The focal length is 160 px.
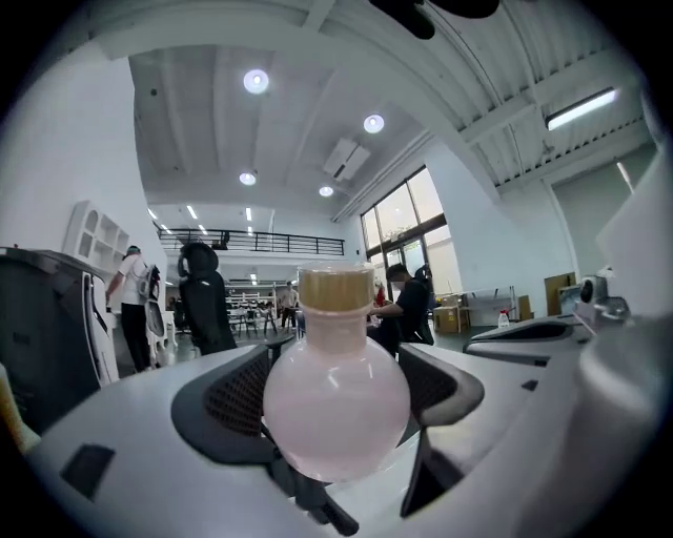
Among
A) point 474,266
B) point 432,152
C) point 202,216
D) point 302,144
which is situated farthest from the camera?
point 202,216

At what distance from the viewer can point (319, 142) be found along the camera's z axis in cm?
446.5

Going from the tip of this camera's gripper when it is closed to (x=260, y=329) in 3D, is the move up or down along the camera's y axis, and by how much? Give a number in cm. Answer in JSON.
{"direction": "down", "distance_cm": 196.8}

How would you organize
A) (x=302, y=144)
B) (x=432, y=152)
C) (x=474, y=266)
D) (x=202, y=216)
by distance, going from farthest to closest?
(x=202, y=216)
(x=302, y=144)
(x=432, y=152)
(x=474, y=266)

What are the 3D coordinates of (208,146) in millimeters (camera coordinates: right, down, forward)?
(-4122, -4019, 3586)

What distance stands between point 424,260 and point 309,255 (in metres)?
4.296

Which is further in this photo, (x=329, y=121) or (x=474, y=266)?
(x=329, y=121)

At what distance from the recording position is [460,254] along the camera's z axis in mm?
3129

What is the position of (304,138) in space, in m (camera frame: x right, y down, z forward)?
(-0.978, -4.194, 4.190)

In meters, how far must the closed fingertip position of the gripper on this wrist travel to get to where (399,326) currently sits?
1.455

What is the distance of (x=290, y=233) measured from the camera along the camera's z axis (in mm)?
6624

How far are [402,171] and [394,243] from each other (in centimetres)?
244.5

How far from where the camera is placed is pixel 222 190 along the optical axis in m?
4.924

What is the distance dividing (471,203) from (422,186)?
1852mm

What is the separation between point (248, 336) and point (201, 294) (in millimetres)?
4150

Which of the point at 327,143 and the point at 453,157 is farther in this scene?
the point at 327,143

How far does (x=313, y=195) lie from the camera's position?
22.465 ft

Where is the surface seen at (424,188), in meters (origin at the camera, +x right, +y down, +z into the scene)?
(2.713, -2.466, 4.183)

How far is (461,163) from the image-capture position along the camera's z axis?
2.837 metres

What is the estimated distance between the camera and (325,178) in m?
6.012

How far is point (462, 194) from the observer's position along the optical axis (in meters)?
2.963

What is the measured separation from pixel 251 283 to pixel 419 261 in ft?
20.531

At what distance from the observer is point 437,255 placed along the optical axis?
3.969 metres

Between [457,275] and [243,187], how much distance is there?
7684 millimetres

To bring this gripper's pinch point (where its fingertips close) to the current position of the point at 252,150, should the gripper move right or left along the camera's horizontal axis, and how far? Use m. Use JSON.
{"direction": "left", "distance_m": 2.809}

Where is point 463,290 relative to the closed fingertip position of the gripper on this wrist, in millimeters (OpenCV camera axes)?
(2905, 431, 2934)

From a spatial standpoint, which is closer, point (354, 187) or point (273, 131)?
point (273, 131)
